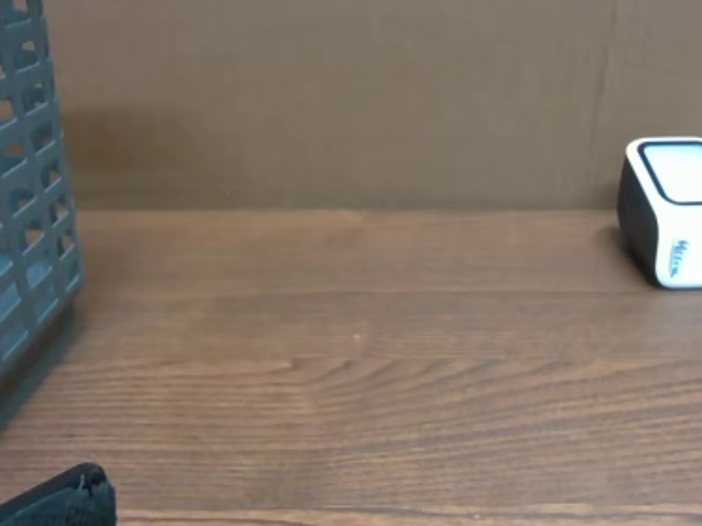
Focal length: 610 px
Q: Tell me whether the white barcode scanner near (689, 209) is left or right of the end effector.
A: right
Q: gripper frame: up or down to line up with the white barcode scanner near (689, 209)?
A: down
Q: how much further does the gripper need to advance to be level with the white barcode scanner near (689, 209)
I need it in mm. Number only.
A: 363
